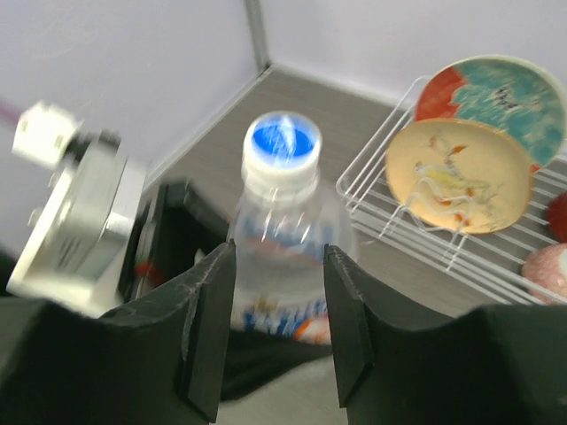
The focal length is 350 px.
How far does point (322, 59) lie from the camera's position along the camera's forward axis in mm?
811

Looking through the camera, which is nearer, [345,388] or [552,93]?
[345,388]

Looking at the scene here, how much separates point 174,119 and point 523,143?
662 millimetres

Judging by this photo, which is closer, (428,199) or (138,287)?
(138,287)

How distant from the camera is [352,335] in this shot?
9.1cm

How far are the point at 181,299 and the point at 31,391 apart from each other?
49 millimetres

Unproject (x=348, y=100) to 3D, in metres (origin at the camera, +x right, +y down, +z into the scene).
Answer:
(0.143, -0.250, 0.774)

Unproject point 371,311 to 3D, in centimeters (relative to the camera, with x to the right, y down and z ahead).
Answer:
(1.9, 2.2, 7.8)

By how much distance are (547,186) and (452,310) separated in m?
0.290

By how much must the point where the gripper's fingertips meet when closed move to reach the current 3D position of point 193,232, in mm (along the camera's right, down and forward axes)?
(-51, -6, 54)

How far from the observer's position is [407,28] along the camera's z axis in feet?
2.119

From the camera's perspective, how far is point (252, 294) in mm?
176

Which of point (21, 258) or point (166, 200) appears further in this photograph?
point (166, 200)

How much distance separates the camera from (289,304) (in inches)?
6.83

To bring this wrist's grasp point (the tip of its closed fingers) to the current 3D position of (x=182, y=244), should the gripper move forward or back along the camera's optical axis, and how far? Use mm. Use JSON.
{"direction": "forward", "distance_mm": 46}

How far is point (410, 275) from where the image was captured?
1.747 ft

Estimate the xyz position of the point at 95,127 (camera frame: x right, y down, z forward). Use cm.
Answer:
(-34.3, -15.4, 62.2)

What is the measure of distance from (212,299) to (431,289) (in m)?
0.484

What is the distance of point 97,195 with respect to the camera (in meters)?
0.122

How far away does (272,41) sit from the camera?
860 millimetres

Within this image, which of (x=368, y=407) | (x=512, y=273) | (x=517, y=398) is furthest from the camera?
(x=512, y=273)

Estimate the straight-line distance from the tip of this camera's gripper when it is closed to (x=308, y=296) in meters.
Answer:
0.035

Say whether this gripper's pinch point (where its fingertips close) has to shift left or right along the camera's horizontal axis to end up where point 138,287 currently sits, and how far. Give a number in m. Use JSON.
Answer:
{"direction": "left", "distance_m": 0.066}

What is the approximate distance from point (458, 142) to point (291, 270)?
395mm

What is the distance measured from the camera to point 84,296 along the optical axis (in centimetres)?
13.8

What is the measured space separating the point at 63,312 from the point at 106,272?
0.384ft

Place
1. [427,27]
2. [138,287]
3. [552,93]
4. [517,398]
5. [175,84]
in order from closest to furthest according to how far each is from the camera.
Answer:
1. [517,398]
2. [138,287]
3. [552,93]
4. [427,27]
5. [175,84]
